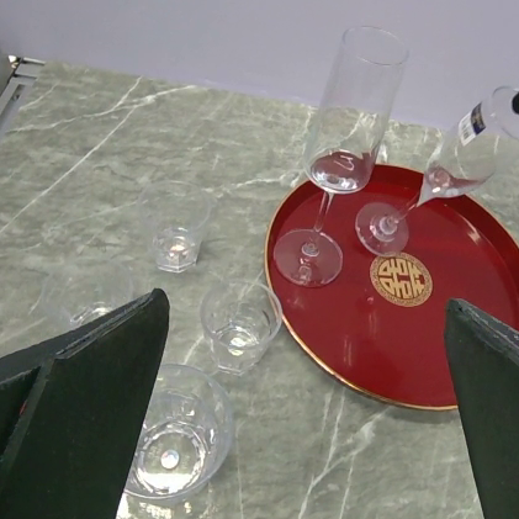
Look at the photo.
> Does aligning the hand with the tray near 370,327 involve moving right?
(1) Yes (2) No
(1)
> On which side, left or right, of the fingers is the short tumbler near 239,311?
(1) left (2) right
(1)
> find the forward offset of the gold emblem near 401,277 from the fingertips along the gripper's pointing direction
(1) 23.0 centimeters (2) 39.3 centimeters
(1)
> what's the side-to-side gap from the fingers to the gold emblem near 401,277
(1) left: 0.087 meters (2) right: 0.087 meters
(2)
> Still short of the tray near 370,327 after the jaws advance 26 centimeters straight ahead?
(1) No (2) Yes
(1)
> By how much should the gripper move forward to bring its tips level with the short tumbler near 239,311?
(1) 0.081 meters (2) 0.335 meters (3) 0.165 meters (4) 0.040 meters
(3)
